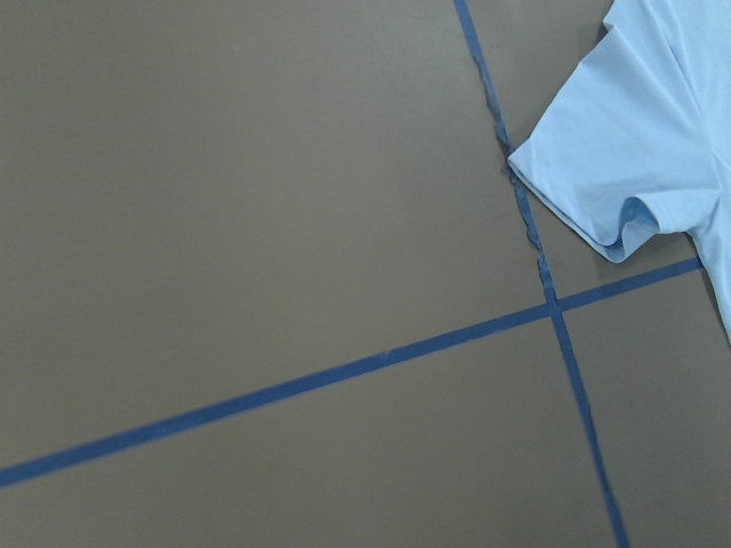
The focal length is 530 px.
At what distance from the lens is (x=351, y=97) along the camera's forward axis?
384 millimetres

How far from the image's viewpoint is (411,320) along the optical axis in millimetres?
368

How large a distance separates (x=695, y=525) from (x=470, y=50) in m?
0.399

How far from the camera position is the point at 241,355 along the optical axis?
0.338 metres

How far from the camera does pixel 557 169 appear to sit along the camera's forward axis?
0.413m

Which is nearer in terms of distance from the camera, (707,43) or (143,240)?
(143,240)

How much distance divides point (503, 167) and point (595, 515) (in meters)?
0.262

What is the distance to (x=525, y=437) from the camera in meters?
0.374

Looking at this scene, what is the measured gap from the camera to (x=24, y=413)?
0.304 m

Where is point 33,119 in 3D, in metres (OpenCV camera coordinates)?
(-0.208, -0.099, 0.330)

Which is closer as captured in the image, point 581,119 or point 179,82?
point 179,82

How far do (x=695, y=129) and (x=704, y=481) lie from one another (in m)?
0.288

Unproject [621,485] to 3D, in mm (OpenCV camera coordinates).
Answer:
(186, 152, 386)

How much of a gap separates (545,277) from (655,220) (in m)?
0.089

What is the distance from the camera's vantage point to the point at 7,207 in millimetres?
319

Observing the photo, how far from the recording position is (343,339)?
35.5 cm

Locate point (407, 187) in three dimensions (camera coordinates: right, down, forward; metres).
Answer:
(0.030, -0.064, 0.383)

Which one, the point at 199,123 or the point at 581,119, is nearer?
the point at 199,123

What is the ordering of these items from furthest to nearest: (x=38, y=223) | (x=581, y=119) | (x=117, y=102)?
1. (x=581, y=119)
2. (x=117, y=102)
3. (x=38, y=223)

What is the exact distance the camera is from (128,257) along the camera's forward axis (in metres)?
0.331

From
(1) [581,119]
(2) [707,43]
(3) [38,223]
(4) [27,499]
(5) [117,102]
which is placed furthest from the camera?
(2) [707,43]

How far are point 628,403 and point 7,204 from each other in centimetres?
44.3

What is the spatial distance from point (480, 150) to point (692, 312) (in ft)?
0.708
